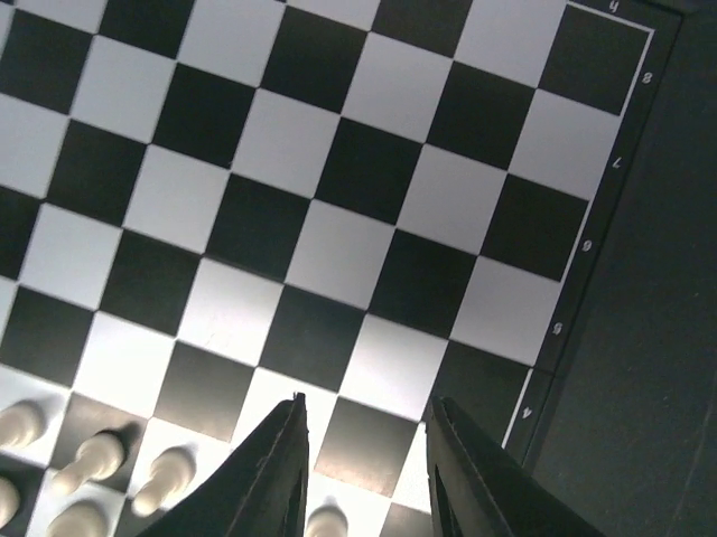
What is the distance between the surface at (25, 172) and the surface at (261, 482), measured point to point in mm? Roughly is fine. 161
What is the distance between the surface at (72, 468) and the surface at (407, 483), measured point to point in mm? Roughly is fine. 115
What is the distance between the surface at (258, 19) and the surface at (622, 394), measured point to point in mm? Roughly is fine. 200
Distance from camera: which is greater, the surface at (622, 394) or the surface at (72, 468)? surface at (622, 394)
